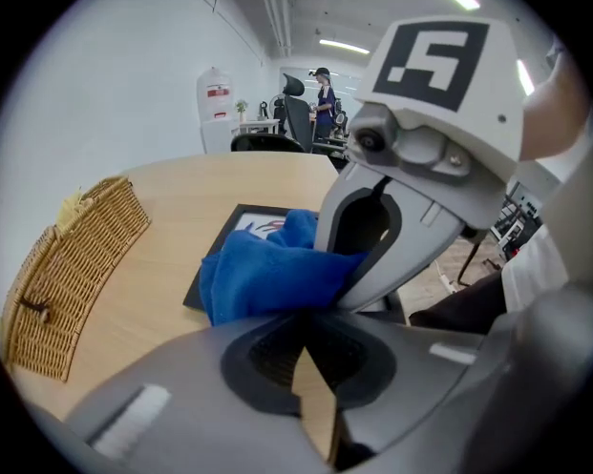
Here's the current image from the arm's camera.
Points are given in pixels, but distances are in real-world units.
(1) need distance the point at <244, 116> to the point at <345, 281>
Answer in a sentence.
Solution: The distance from the point at <244, 116> to the point at <345, 281> is 244.9 centimeters.
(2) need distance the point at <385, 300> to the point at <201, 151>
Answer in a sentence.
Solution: The distance from the point at <385, 300> to the point at <201, 151> is 162.3 centimeters.
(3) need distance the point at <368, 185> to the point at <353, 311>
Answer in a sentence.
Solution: The distance from the point at <368, 185> to the point at <353, 311> is 10.1 centimeters.
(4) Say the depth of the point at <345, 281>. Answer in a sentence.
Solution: The estimated depth of the point at <345, 281> from the camera is 10.6 centimeters.
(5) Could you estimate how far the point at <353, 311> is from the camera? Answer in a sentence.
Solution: From where the picture was taken, the point at <353, 311> is about 10.1 centimeters away.
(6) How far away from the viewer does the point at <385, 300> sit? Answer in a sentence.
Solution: From the lens, the point at <385, 300> is about 12.0 centimeters away.
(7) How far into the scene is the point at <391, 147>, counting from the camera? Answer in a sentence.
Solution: Judging by eye, the point at <391, 147> is 7.6 centimeters from the camera.
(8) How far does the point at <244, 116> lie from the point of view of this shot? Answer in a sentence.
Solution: The z-distance from the camera to the point at <244, 116> is 163.4 centimeters.
